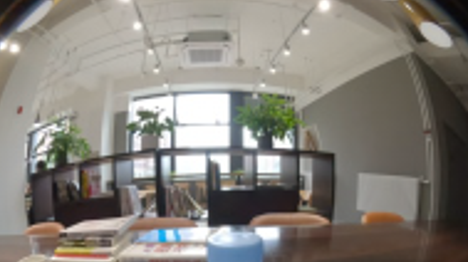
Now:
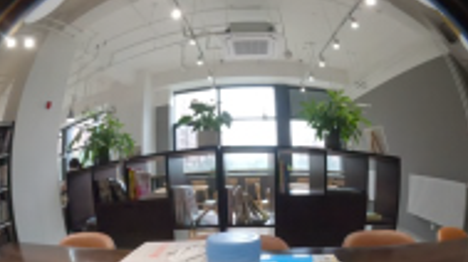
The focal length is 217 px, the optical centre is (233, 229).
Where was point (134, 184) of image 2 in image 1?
[87, 184]
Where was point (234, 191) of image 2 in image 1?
[171, 189]
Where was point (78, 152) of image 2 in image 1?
[41, 156]
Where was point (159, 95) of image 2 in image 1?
[119, 100]
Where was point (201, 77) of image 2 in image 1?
[158, 85]
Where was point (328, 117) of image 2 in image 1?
[260, 119]
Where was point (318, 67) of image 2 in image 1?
[270, 74]
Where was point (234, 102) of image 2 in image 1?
[189, 108]
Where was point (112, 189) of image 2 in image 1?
[69, 189]
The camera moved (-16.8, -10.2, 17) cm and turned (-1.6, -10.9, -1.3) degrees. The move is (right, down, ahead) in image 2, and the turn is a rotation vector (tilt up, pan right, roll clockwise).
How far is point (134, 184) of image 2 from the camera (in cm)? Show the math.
Match in image 1: (87, 184)
Lens distortion: too large to triangulate
Depth by eye ~ 154.4 cm
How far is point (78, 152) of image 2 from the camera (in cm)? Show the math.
Match in image 1: (41, 156)
Lens distortion: too large to triangulate
Depth by eye ~ 505.6 cm
